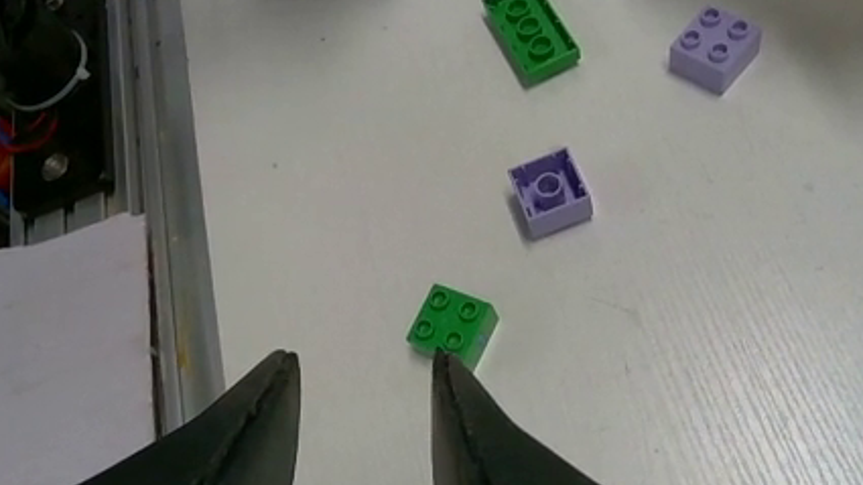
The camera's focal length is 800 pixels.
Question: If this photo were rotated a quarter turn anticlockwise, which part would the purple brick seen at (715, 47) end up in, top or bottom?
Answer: Top.

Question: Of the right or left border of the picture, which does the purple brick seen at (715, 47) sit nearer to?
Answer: Right.

